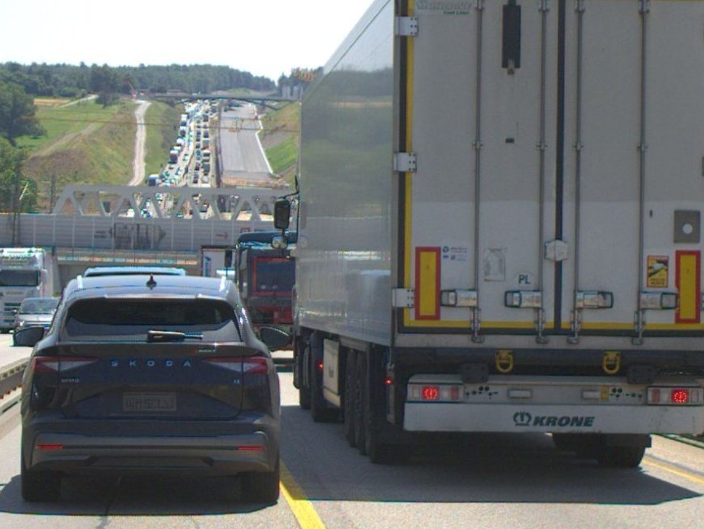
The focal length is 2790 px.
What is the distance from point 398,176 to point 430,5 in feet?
9.20

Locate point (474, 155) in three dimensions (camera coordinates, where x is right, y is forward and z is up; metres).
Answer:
(0.94, 21.31, 0.82)

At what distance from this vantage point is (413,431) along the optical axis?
78.2ft

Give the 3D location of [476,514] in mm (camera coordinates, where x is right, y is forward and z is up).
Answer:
(847, 19025, -1689)

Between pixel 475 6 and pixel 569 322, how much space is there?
248 cm

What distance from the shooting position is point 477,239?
21.3 meters

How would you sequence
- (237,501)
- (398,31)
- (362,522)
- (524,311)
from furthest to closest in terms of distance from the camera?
1. (398,31)
2. (524,311)
3. (237,501)
4. (362,522)

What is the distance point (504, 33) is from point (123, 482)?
501 cm

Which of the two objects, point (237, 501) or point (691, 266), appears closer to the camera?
point (237, 501)

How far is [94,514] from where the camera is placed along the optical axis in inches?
727

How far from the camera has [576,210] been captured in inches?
840

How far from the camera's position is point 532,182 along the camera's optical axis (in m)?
21.3

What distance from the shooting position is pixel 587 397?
21508 millimetres

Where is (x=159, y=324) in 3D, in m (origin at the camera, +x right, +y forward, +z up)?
(-1.27, 18.43, -0.39)

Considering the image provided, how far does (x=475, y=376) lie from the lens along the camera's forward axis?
2142cm

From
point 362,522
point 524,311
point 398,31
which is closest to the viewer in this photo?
point 362,522

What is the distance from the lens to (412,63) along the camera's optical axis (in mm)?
22112

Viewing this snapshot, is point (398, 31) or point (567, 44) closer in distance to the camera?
point (567, 44)

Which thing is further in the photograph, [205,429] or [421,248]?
[421,248]

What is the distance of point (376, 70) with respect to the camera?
2628 centimetres

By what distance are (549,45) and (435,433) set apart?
4.06m

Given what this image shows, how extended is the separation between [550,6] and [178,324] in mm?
4530

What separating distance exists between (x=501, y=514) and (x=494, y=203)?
3.18m
